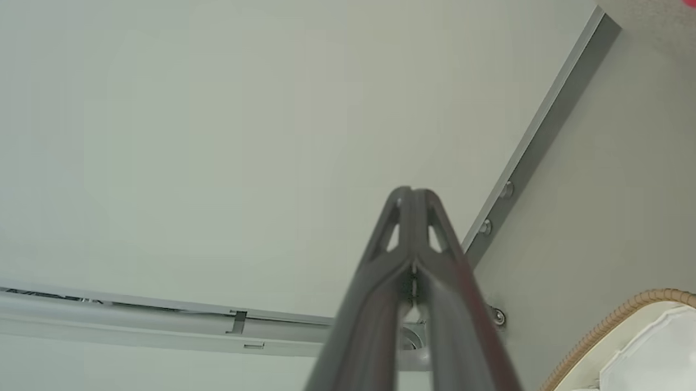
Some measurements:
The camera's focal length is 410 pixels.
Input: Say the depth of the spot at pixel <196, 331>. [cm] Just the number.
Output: 84
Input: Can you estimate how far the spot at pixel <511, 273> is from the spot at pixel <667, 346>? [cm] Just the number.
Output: 41
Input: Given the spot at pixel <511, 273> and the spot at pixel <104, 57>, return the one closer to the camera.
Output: spot at pixel <104, 57>
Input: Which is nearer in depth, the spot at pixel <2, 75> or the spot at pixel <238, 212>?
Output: spot at pixel <2, 75>
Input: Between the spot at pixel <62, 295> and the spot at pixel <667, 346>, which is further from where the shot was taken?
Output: spot at pixel <62, 295>
